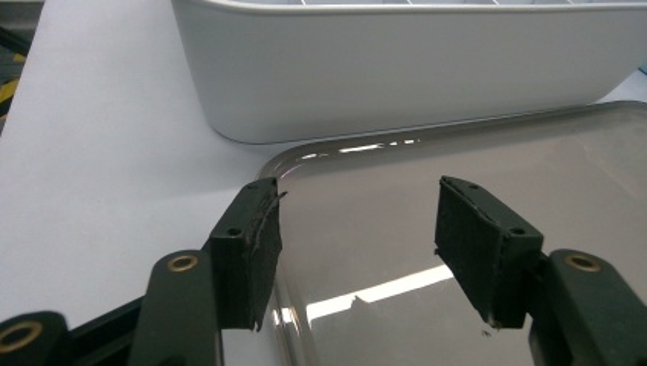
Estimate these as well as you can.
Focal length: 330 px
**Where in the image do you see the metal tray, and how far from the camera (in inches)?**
x=389, y=208, 7 inches

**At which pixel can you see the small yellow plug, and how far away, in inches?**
I don't see the small yellow plug anywhere in the frame.

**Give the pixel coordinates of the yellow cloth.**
The camera can't see the yellow cloth from here.

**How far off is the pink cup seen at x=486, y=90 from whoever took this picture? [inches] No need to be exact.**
I can't tell, because I don't see any pink cup.

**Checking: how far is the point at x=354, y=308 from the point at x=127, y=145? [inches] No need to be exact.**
Just about 5 inches.

